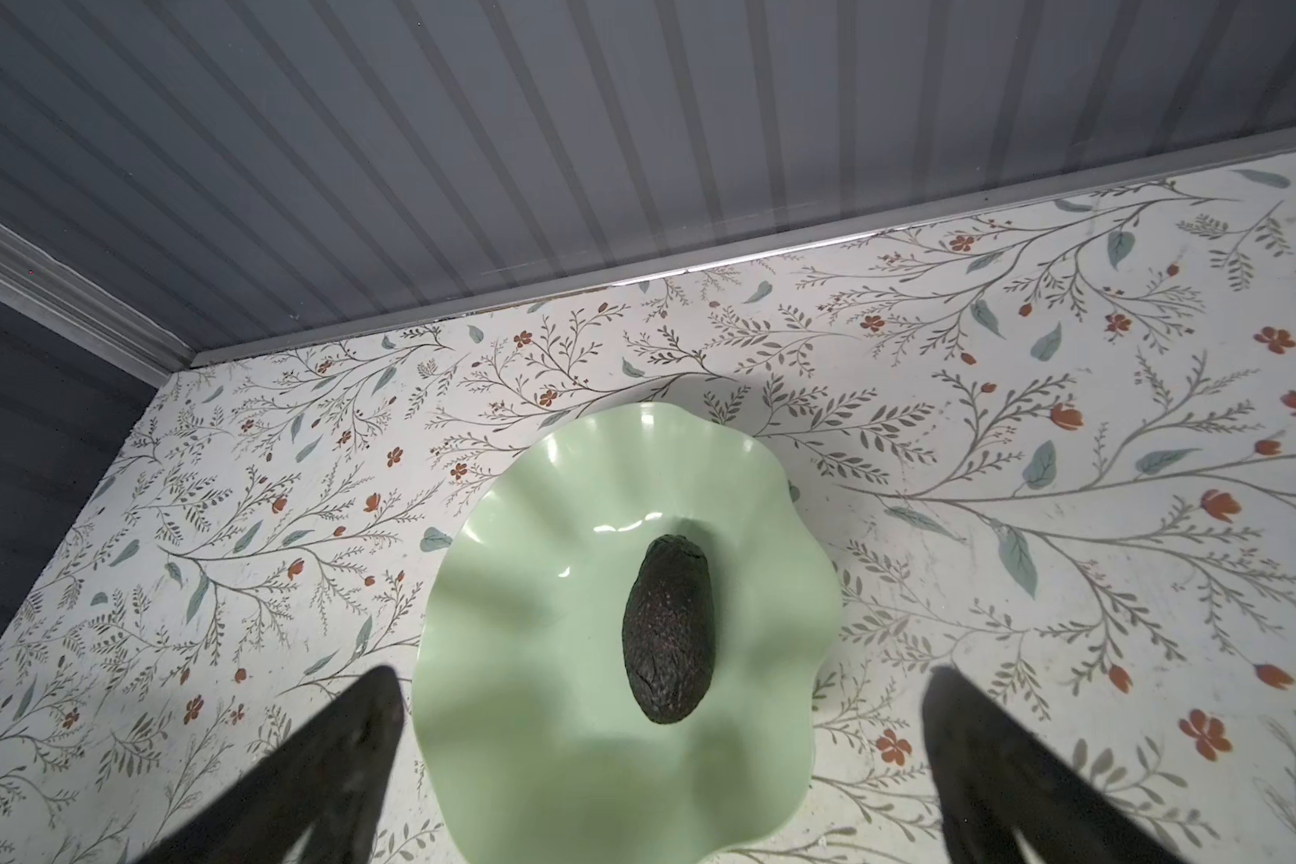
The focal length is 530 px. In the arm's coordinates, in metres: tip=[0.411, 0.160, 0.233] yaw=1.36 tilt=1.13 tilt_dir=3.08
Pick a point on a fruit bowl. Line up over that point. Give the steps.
Fruit bowl: at (573, 791)
Going straight down, the gripper lands at: (773, 765)
Offset right in the image ≈ -0.107 m
Offset up in the image ≈ -0.006 m
Image right, in the arm's axes = (cos(yaw), sin(yaw)) = (cos(1.36), sin(1.36)) = (0.209, 0.978)
Image up, in the arm's axes = (-sin(yaw), cos(yaw)) = (-0.978, 0.209)
Move = offset right · image right + offset up · image up = -0.107 · (0.209, 0.978) + (-0.006) · (-0.978, 0.209) = (-0.016, -0.106) m
New position = tip + move = (0.411, 0.160) + (-0.016, -0.106) = (0.395, 0.054) m
Length of the move = √((-0.016)² + (-0.106)²) = 0.107 m
Lined up to begin with (within 0.02 m)? 0.107 ≥ 0.02, so no
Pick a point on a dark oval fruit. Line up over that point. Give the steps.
Dark oval fruit: at (667, 615)
Going straight down, the gripper lands at: (773, 765)
Offset right in the image ≈ -0.048 m
Offset up in the image ≈ 0.062 m
Image right, in the arm's axes = (cos(yaw), sin(yaw)) = (cos(1.36), sin(1.36)) = (0.209, 0.978)
Image up, in the arm's axes = (-sin(yaw), cos(yaw)) = (-0.978, 0.209)
Move = offset right · image right + offset up · image up = -0.048 · (0.209, 0.978) + 0.062 · (-0.978, 0.209) = (-0.071, -0.034) m
New position = tip + move = (0.411, 0.160) + (-0.071, -0.034) = (0.340, 0.126) m
Length of the move = √((-0.071)² + (-0.034)²) = 0.079 m
Lined up to begin with (within 0.02 m)? 0.079 ≥ 0.02, so no
